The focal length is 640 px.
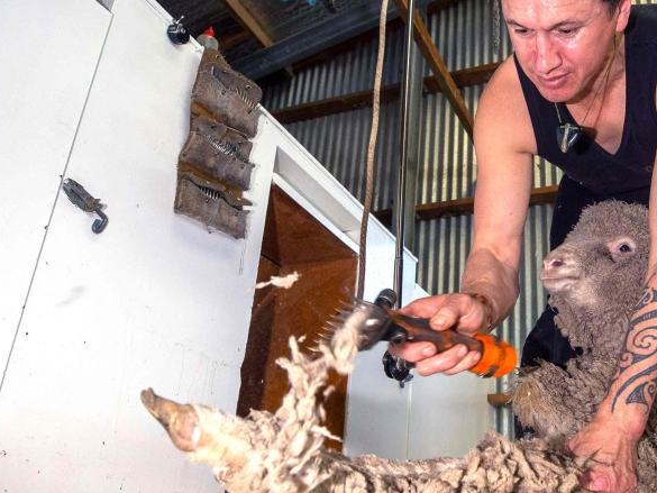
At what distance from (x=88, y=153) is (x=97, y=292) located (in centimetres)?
43

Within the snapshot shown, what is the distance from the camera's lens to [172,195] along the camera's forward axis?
7.90ft

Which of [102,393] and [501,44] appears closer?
[102,393]

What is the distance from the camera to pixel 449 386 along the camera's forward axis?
471 centimetres

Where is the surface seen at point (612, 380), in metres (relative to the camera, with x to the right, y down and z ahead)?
(0.57, 0.27, 1.22)

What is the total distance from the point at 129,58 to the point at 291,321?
5.86 feet

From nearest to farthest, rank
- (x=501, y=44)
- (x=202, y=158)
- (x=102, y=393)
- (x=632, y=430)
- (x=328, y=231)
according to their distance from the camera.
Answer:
1. (x=632, y=430)
2. (x=102, y=393)
3. (x=202, y=158)
4. (x=328, y=231)
5. (x=501, y=44)

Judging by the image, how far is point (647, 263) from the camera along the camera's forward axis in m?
1.40

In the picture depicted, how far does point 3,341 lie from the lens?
1.74 meters

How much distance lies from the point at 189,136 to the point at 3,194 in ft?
2.77

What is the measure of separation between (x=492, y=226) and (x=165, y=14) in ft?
5.05

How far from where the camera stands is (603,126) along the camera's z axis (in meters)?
1.67

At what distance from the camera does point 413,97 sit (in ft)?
22.2

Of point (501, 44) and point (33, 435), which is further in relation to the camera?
point (501, 44)

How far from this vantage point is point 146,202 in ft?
7.49

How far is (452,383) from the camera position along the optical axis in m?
4.78

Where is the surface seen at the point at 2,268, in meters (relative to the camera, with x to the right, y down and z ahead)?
(-0.84, 0.06, 1.75)

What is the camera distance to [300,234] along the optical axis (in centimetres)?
356

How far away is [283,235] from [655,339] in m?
2.53

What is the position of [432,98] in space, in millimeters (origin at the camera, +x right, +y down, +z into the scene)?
(1230, -1728, 7464)

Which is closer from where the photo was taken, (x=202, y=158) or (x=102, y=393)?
(x=102, y=393)

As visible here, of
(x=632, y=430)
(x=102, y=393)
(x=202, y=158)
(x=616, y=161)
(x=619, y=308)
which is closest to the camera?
(x=632, y=430)

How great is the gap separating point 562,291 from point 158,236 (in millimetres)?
1433
